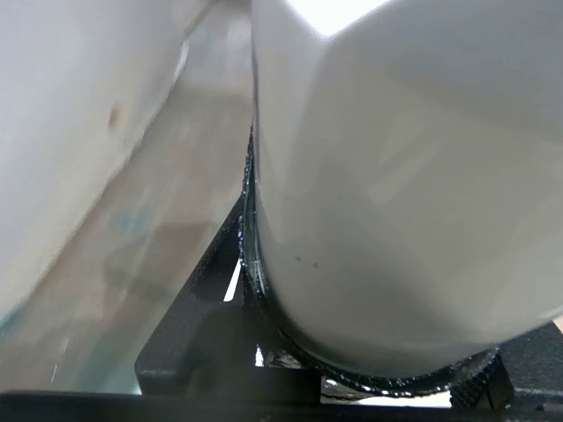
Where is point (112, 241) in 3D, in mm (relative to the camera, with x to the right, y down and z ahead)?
(-118, 21, 276)

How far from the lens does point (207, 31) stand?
38.3 cm

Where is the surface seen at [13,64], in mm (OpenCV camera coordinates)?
(-129, -71, 192)

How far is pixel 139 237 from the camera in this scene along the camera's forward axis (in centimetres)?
27.9

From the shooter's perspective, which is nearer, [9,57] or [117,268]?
[9,57]

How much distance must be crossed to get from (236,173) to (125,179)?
8.4cm

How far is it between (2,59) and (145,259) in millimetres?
140

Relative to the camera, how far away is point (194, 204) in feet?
0.97

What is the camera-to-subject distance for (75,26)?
0.724 ft

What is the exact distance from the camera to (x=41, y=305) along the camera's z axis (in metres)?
0.25

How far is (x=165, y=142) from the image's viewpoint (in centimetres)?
32.1

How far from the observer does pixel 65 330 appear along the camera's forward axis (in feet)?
0.80

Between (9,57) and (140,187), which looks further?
(140,187)

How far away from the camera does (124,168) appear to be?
1.000 ft

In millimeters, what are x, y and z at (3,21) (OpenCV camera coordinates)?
(-125, -86, 180)

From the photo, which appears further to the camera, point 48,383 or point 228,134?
point 228,134

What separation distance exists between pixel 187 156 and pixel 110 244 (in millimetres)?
90

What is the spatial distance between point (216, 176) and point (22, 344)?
166mm

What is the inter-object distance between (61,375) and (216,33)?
320 millimetres

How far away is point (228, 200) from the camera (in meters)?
0.30
